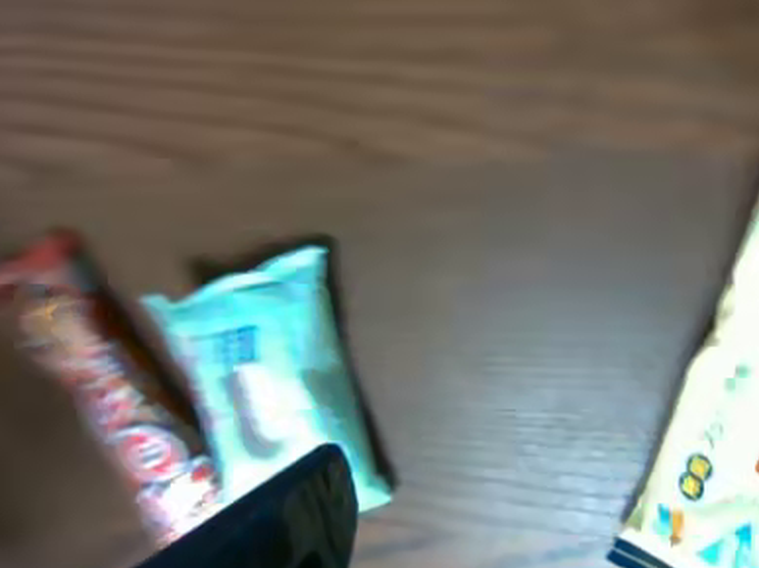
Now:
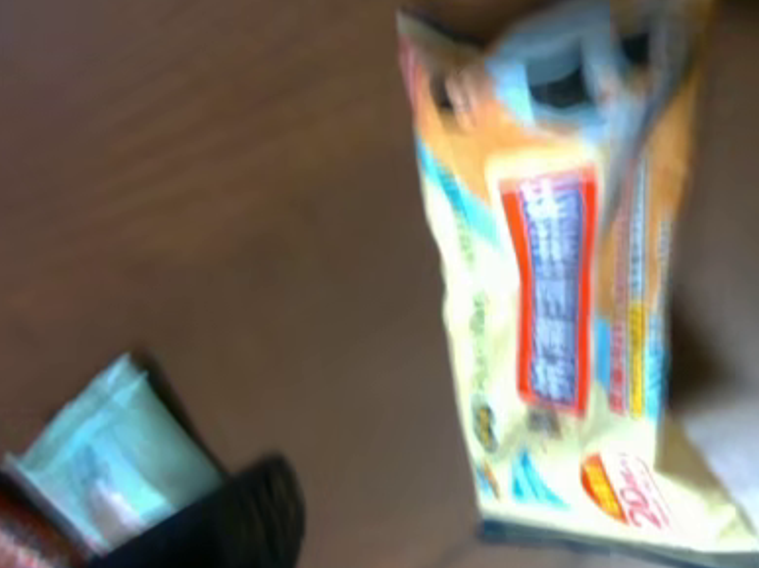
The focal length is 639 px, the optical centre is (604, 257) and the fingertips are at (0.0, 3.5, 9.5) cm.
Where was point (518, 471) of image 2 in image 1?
[727, 538]
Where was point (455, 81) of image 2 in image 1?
out of view
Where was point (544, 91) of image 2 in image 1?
out of view
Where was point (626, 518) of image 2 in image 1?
out of view
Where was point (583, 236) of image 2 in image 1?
out of view
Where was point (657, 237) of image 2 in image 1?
out of view
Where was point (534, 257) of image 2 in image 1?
out of view
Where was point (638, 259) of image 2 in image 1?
out of view
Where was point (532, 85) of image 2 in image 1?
out of view
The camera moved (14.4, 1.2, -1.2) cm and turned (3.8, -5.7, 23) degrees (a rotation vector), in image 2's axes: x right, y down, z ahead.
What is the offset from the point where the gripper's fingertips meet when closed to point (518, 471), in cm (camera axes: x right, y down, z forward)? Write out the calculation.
Match in image 1: (727, 538)
Lens distortion: small
Corrected for the turn = (727, 538) rotated by (-3.8, 5.7, -23) degrees = (914, 511)
Disparity in x = 914 − 518 = 396 px
Pixels from centre = 914 − 604 = 310 px
Depth = (focal length × move right − pixels from centre × move ahead) / disparity = (639 × 14.4 − 310 × (-1.2)) / 396 = (9201.6 − (-372)) / 396 = 9573.6 / 396 = 24.2 cm
Right of the camera = (x − centre x) × depth / focal length = (518 − 604) × 24.2 / 639 = -3.3 cm
Down from the camera = (y − centre y) × depth / focal length = (471 − 257) × 24.2 / 639 = 8.1 cm
From the fingertips = (right, down, depth) − fingertips = (-3.3, 8.1, 24.2) − (0.0, 3.5, 9.5) = (-3.3, 4.6, 14.7) cm
Would the fingertips close on that exact spot? no
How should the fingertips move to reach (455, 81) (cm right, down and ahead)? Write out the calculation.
Match in image 1: out of view, so can't triangulate
Estimated depth ≈ 21.6 cm
Right of the camera = (x − centre x) × depth / focal length = (455 − 604) × 21.6 / 639 = -5.0 cm
Down from the camera = (y − centre y) × depth / focal length = (81 − 257) × 21.6 / 639 = -5.9 cm
From the fingertips = (right, down, depth) − fingertips = (-5.0, -5.9, 21.6) − (0.0, 3.5, 9.5) = (-5.0, -9.4, 12.1) cm
Would the fingertips close on that exact spot? no
